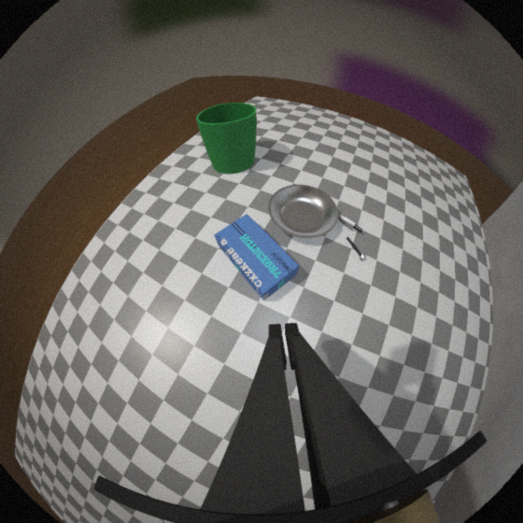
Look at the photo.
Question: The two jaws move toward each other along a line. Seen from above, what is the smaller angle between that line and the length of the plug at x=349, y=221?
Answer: roughly 44 deg

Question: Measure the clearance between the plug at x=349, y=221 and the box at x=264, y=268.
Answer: roughly 8.6 centimeters

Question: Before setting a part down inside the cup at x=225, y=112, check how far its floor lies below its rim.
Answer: roughly 8.0 centimeters

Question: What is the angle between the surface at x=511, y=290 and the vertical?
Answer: roughly 0 deg

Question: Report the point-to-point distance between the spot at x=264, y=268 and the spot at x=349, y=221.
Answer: roughly 11.7 centimeters

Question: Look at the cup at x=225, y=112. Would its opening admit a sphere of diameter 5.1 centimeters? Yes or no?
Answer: yes

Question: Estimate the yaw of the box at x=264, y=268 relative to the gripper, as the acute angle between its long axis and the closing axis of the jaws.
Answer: roughly 54 deg

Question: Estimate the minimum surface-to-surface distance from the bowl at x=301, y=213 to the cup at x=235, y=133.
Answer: roughly 7.3 centimeters

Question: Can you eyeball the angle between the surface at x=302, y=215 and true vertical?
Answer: roughly 90 deg

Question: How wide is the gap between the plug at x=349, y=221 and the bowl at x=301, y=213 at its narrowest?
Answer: roughly 0.7 centimeters

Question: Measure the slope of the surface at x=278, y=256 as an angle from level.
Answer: roughly 0 deg

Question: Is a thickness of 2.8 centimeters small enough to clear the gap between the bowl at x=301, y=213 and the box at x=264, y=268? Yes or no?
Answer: no

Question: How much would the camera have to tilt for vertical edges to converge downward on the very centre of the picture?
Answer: roughly 27 deg

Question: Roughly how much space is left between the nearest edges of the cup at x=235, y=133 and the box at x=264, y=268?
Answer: roughly 9.6 centimeters

